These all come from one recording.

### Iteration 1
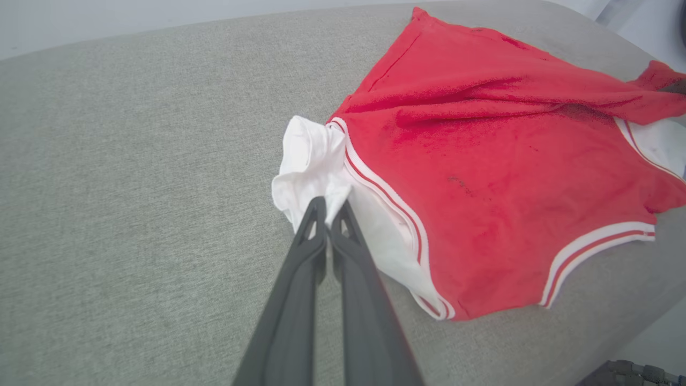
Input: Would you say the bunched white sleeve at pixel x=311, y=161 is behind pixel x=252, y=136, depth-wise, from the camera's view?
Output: No.
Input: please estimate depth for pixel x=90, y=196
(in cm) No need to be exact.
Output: 18

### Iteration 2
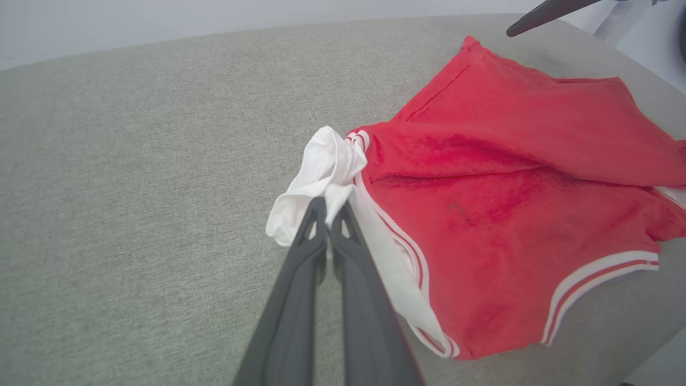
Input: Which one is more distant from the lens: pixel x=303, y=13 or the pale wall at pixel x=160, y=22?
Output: pixel x=303, y=13

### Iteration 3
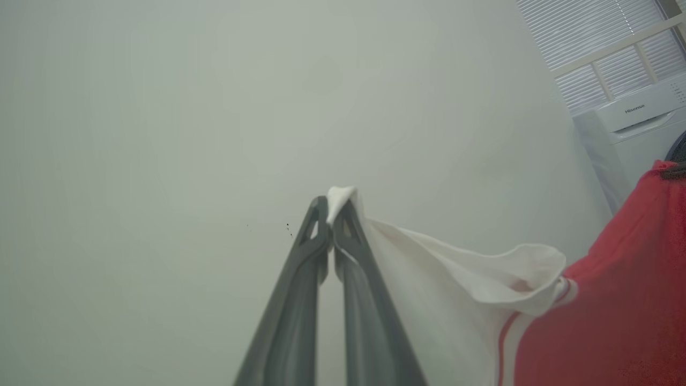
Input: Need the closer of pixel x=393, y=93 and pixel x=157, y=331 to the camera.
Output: pixel x=157, y=331
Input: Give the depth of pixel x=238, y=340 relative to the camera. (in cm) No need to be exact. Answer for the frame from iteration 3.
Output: 54
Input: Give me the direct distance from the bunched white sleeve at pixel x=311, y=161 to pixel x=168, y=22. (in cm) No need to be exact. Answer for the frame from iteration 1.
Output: 54
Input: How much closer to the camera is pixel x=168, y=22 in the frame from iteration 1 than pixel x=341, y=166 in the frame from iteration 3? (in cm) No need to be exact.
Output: 19
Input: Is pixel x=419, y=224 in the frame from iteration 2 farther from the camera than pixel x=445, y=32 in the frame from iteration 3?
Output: No.
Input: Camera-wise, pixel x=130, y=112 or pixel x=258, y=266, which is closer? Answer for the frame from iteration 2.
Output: pixel x=258, y=266
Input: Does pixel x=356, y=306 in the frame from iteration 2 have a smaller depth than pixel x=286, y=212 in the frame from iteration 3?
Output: Yes.
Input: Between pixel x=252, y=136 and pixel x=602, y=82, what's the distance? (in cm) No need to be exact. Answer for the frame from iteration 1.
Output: 36
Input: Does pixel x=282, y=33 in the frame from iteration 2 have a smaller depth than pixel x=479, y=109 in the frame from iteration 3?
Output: Yes.
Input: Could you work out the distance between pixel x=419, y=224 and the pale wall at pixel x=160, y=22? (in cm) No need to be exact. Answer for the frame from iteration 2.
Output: 57
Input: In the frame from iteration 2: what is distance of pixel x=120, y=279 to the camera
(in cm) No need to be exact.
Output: 16
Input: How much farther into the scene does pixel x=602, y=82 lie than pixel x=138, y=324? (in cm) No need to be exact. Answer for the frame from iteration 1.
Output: 12
